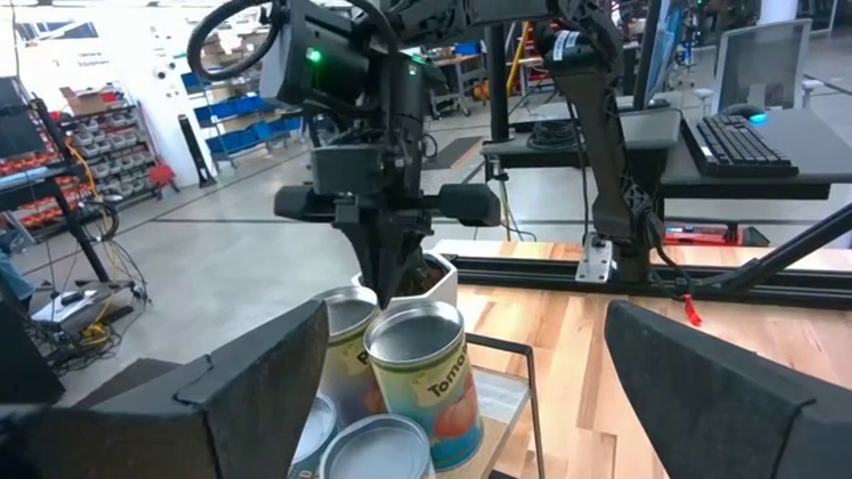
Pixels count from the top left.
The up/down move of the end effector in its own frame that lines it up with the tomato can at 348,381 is 14.2 cm down.
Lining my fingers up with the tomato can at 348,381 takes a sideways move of 6.9 cm to the left.
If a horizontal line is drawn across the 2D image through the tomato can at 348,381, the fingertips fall above it.
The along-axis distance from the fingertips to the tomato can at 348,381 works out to 15.9 cm.
